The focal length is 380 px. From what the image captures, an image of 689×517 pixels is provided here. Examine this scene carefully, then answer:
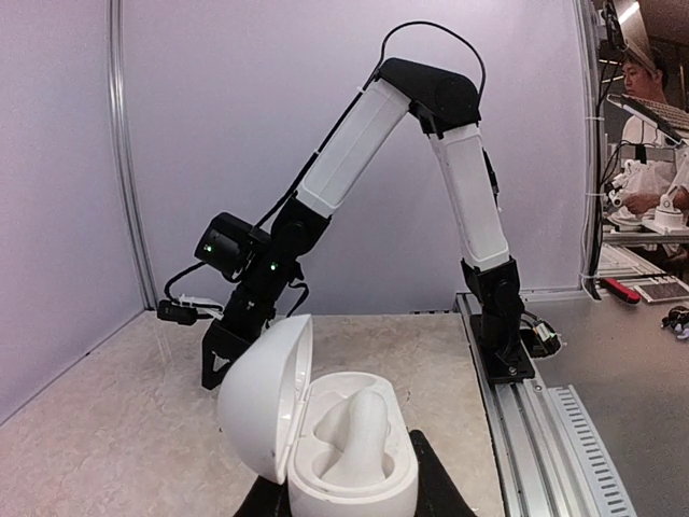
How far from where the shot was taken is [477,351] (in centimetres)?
55.6

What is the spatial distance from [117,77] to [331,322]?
75.3cm

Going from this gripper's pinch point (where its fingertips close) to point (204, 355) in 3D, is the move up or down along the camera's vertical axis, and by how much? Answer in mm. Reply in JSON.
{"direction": "down", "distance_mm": 76}

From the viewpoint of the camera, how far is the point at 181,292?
0.858m

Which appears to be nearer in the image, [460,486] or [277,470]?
[277,470]

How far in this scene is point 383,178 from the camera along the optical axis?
0.726m

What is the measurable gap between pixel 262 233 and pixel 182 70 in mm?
521

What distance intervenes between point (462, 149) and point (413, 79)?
105mm

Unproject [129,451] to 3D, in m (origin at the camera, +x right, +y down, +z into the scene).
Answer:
(-0.270, 0.240, 0.381)

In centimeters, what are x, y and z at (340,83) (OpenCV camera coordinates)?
(-0.9, -33.9, 68.2)

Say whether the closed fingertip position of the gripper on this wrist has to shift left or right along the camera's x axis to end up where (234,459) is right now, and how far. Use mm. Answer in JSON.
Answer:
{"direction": "left", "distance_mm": 128}

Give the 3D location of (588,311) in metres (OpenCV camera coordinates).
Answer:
(0.462, 0.099, 0.619)

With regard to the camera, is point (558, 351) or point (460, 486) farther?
point (558, 351)

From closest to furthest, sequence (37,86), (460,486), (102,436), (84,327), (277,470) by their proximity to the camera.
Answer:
(277,470) < (460,486) < (102,436) < (37,86) < (84,327)

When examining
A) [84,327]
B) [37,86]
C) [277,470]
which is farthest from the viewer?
[84,327]

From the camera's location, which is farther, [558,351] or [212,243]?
[558,351]

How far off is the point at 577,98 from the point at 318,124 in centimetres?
52.9

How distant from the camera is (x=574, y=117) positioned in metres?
0.628

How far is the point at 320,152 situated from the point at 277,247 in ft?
0.409

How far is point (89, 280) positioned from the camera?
0.687m

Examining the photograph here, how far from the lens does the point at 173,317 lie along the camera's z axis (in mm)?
465

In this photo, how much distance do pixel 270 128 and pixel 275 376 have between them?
722mm

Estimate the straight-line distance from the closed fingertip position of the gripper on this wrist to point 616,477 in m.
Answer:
0.371

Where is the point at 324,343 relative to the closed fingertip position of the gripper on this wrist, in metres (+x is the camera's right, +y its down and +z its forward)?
(-0.037, 0.091, 0.541)

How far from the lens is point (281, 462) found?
69 mm

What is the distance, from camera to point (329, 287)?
31.82 inches

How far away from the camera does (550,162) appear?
0.664 metres
